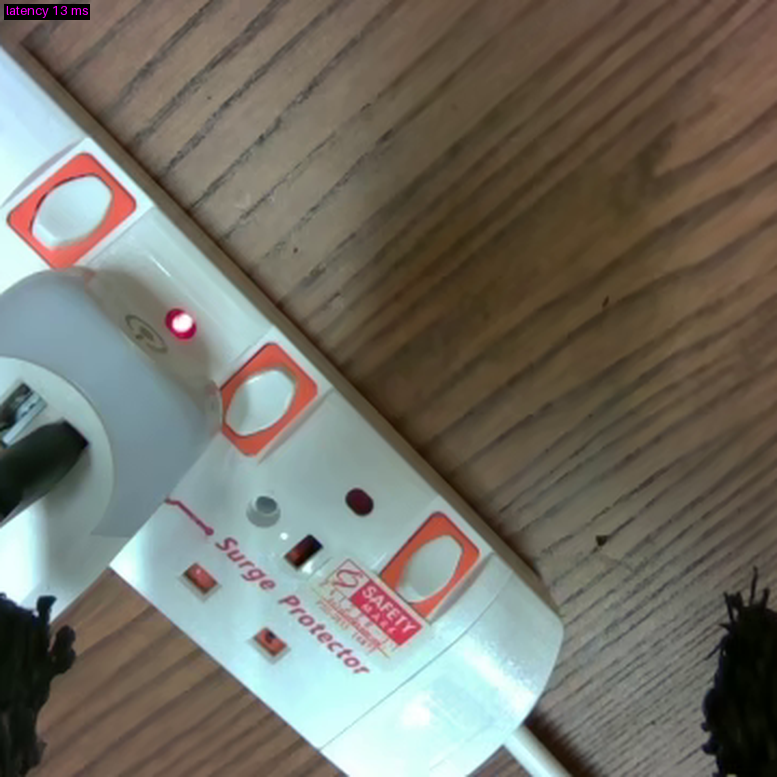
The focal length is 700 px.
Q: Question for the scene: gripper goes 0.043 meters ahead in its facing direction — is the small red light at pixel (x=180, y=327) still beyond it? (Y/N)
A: Y
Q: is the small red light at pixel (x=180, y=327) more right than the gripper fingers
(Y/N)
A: N
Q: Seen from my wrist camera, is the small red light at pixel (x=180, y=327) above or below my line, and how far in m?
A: up by 0.021
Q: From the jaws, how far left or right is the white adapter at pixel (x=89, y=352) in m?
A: left by 0.050
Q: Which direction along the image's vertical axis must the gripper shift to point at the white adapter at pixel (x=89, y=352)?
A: up
